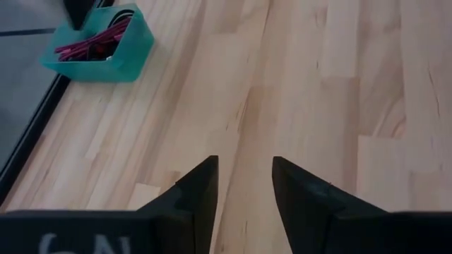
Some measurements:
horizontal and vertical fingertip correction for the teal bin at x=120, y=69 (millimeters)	left: 191 / up: 20
